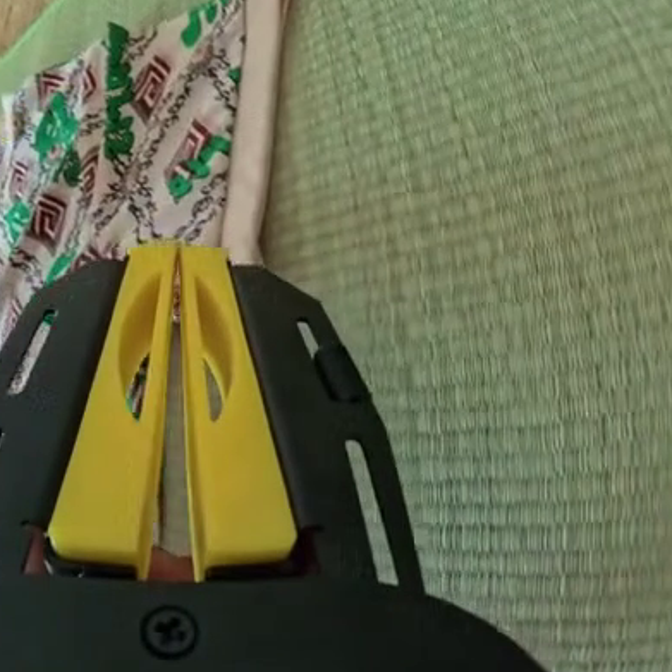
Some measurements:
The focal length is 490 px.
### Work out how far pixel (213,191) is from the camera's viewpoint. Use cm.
Close to 25.4 cm.

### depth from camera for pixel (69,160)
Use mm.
It's 323 mm away.

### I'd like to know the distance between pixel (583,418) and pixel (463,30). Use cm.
They're about 16.7 cm apart.

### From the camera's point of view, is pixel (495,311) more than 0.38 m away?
no

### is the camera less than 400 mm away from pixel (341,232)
yes

